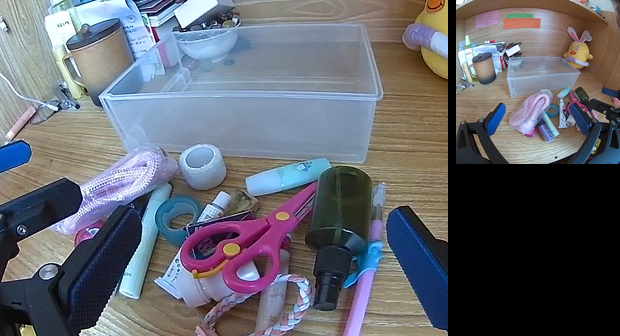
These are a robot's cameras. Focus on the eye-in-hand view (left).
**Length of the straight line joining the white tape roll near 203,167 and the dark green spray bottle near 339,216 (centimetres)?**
12.1 centimetres.

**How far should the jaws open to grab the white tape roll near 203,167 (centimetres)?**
3.9 centimetres.

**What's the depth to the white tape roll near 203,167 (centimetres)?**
23.9 centimetres.

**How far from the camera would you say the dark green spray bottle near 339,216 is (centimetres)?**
17.1 centimetres.

